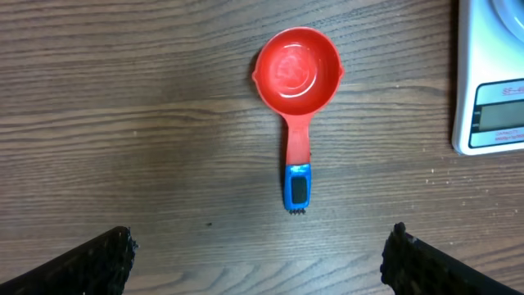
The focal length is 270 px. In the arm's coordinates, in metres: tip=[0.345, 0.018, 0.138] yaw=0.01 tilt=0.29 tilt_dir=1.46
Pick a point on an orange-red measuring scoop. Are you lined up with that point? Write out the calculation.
Orange-red measuring scoop: at (299, 70)
Spot straight below the gripper: (255, 159)
Error right in the image ~ 0.035 m
Error up in the image ~ 0.077 m
Image right, in the arm's axes = (cos(yaw), sin(yaw)) = (cos(0.01), sin(0.01)) = (1.000, 0.010)
Image up, in the arm's axes = (-sin(yaw), cos(yaw)) = (-0.010, 1.000)
Move = error right * image right + error up * image up = 0.035 * (1.000, 0.010) + 0.077 * (-0.010, 1.000) = (0.034, 0.077) m
Goal = tip + move = (0.345, 0.018) + (0.034, 0.077) = (0.379, 0.095) m
Distance to move = sqrt(0.034**2 + 0.077**2) = 0.084 m
Lined up (within 0.02 m)? 0.084 >= 0.02, so no
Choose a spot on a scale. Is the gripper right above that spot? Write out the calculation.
Scale: at (488, 130)
Spot straight below the gripper: (255, 159)
Error right in the image ~ 0.196 m
Error up in the image ~ 0.028 m
Image right, in the arm's axes = (cos(yaw), sin(yaw)) = (cos(0.01), sin(0.01)) = (1.000, 0.010)
Image up, in the arm's axes = (-sin(yaw), cos(yaw)) = (-0.010, 1.000)
Move = error right * image right + error up * image up = 0.196 * (1.000, 0.010) + 0.028 * (-0.010, 1.000) = (0.196, 0.030) m
Goal = tip + move = (0.345, 0.018) + (0.196, 0.030) = (0.541, 0.048) m
Distance to move = sqrt(0.196**2 + 0.030**2) = 0.198 m
Lined up (within 0.02 m)? 0.198 >= 0.02, so no
